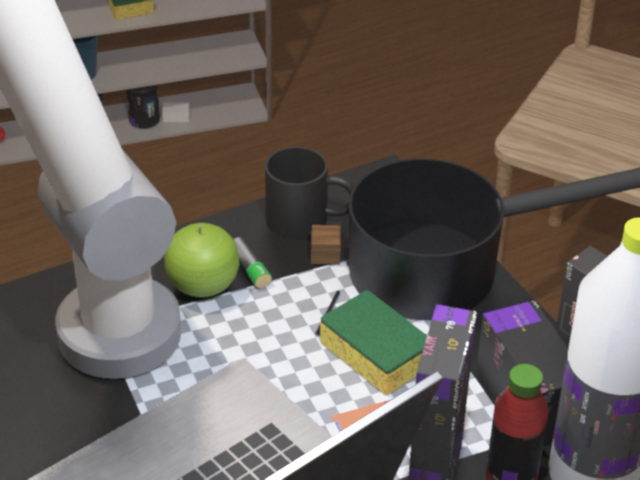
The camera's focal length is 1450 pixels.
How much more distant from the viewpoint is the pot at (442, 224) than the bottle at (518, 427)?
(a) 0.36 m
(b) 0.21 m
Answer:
(a)
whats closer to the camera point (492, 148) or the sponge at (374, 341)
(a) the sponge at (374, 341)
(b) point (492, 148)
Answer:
(a)
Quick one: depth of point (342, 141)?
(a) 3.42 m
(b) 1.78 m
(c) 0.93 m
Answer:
(a)
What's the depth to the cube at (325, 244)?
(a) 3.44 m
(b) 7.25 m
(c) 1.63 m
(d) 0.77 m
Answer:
(c)
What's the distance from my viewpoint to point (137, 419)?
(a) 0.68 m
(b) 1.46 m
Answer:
(b)
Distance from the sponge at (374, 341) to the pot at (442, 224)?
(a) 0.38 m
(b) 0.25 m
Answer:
(b)
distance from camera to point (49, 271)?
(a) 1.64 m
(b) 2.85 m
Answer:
(a)
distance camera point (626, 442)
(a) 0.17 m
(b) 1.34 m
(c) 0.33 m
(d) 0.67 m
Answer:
(b)
